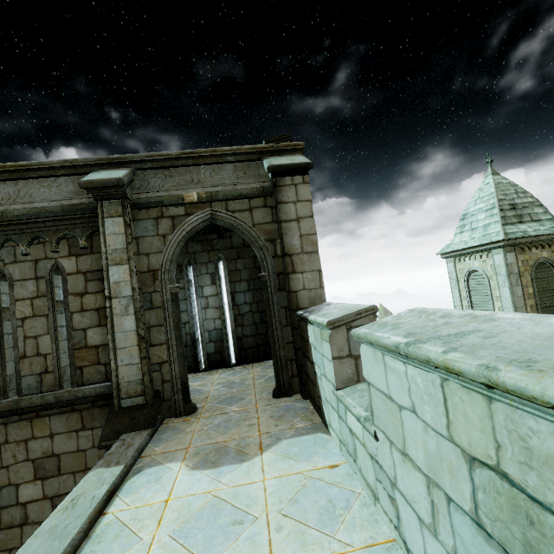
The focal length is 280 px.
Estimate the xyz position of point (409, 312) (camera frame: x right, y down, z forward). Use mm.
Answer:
(1165, 315, 2430)

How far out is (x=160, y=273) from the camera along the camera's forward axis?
540 centimetres

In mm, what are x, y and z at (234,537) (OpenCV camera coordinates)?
(-378, 2304, 2445)

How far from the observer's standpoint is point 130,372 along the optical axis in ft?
16.8

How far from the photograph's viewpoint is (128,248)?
17.2 ft

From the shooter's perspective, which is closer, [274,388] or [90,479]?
[90,479]

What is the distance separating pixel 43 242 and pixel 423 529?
23.3 feet

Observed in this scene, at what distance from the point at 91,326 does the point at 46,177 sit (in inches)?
122

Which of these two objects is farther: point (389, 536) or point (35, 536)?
point (35, 536)

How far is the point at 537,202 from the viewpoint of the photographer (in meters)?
18.4

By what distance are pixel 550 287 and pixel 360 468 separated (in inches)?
851

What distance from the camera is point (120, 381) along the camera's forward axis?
510 centimetres

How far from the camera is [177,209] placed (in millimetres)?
5629

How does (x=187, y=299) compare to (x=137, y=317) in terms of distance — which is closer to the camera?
(x=137, y=317)

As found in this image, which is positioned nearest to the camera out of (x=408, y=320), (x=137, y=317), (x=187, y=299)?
(x=408, y=320)

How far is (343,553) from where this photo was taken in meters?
2.17

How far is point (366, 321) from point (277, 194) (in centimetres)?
322

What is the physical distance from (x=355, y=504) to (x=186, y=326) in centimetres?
699

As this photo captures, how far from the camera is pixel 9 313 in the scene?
18.2 ft

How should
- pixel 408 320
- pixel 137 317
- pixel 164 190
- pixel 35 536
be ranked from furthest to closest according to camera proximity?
pixel 164 190, pixel 137 317, pixel 35 536, pixel 408 320

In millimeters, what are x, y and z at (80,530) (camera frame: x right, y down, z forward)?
(-1897, 2439, 2668)

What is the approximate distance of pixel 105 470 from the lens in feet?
12.0

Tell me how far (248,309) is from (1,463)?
6096 millimetres
